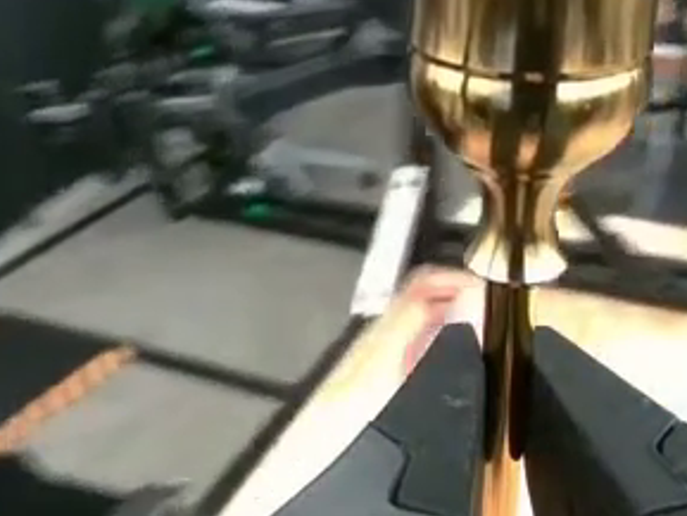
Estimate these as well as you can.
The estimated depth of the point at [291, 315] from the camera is 237 cm.
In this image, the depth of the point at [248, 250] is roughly 274 cm.
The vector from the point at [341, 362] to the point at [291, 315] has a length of 171 cm.
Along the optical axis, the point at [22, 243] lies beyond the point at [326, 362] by 217 cm.
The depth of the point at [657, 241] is 81 cm.
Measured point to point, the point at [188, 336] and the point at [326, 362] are 168 cm apart.
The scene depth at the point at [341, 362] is 67 cm.
